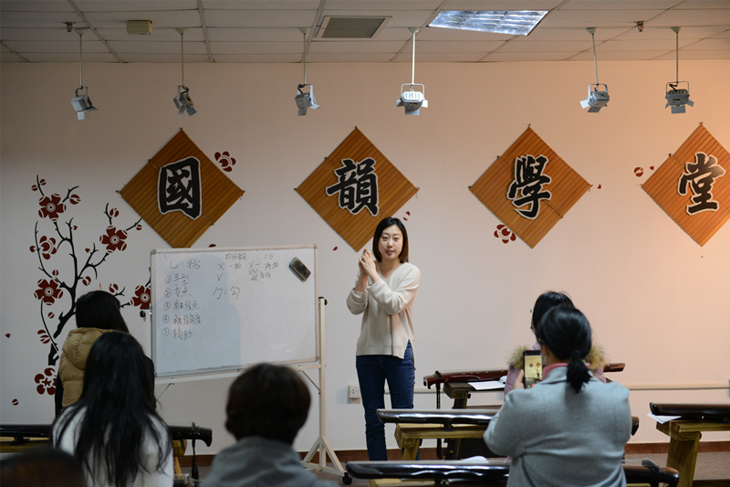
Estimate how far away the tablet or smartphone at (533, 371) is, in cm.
515.0
